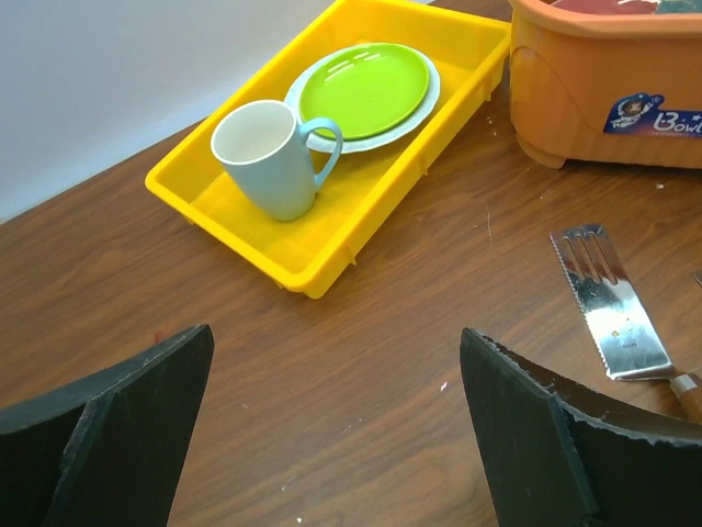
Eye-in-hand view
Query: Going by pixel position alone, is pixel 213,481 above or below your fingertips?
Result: Below.
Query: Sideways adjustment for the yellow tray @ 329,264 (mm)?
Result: Left 15 millimeters.
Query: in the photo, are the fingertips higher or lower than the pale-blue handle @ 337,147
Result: Lower.
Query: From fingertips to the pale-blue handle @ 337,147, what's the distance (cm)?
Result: 29.9 centimeters.
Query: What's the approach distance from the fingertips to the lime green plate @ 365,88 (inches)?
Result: 15.5 inches.
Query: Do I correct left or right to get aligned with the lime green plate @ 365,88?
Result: Right.
